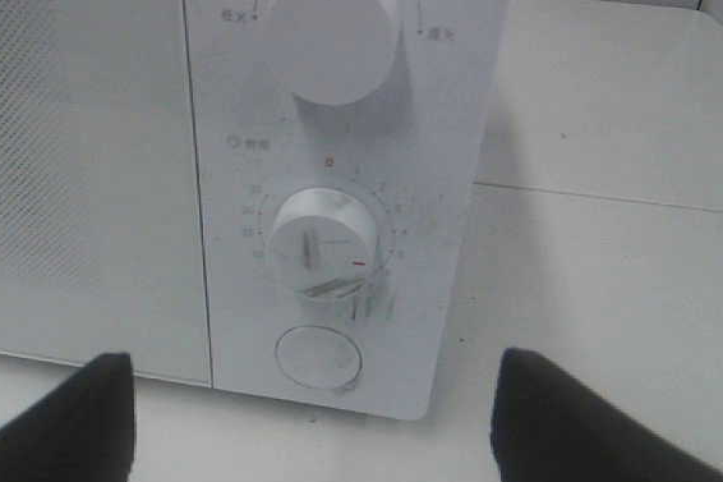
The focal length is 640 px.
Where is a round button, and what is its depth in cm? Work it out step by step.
Pixel: (318, 359)
Edges: (275, 354), (361, 361)
Size in pixels = √((361 − 275)² + (361 − 354)²) = 86 px
Actual size ≈ 3.5 cm
Depth = focal length × actual size / size in pixels = 640 × 3.5 / 86 = 26.0 cm
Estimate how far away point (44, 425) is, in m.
0.09
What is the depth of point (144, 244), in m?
0.24
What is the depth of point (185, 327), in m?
0.26
